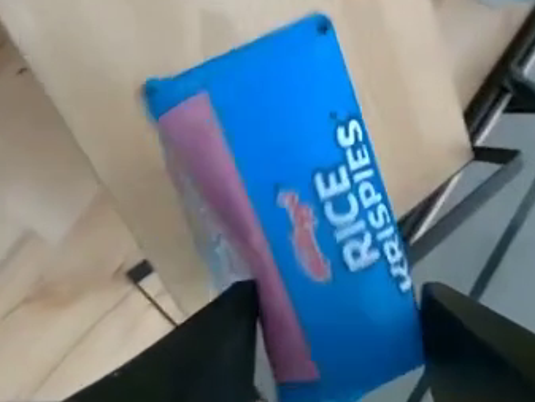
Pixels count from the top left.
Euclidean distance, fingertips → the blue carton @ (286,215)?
2.8 cm
